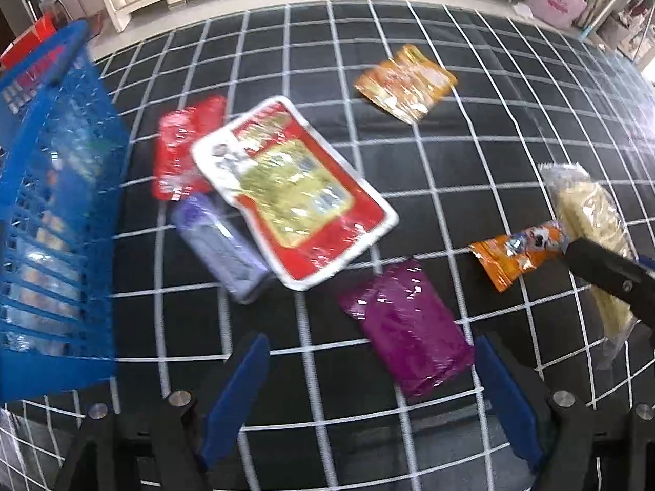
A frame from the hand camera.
The small red packet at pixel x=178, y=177 is the target; the vertical direction the purple candy pack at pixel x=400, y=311 needs to travel in the image is up.
The purple candy pack, compared to the small red packet, appears on the right side in the image.
